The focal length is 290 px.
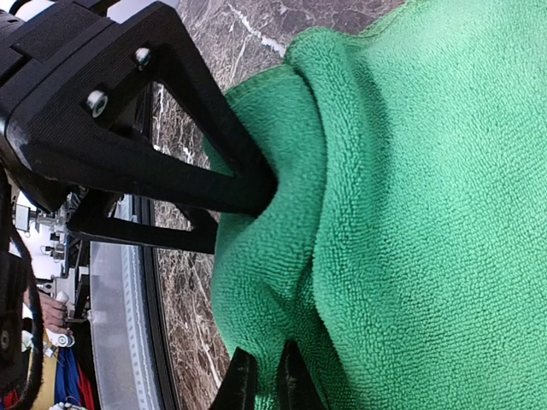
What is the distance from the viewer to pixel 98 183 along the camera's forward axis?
0.071 metres

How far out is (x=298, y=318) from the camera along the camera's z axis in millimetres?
90

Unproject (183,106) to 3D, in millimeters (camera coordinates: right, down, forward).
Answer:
(-28, -34, 93)

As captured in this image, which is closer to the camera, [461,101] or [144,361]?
[461,101]

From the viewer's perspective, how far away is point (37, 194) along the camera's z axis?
0.281ft

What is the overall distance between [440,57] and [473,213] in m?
0.053

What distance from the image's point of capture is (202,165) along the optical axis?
211 mm

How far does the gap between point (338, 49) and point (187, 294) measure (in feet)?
0.596

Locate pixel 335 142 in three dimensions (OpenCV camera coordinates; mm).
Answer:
(22, -20, 88)

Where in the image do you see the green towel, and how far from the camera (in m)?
(411, 213), 0.082 m

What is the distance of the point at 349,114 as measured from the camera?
8.7 centimetres

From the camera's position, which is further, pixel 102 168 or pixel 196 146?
pixel 196 146

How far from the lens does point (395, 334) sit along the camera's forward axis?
0.252 feet

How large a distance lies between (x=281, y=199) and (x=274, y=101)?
0.035 m

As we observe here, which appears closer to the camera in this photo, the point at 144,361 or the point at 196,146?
the point at 196,146

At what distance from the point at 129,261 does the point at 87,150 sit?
29.7 cm

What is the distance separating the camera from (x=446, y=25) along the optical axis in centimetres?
7.7

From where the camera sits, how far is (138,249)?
311mm
